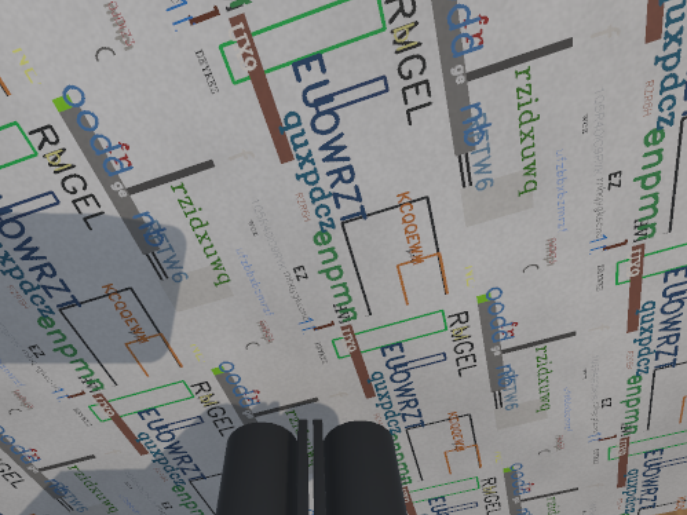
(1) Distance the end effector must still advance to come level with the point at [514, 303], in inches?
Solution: about 0.6in
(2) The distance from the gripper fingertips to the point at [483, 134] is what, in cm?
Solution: about 6.4cm
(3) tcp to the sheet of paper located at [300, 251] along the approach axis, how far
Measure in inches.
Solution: about 0.6in
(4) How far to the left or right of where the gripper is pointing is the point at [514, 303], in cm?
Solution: 3.9cm right
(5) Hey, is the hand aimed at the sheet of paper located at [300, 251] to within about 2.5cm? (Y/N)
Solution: N
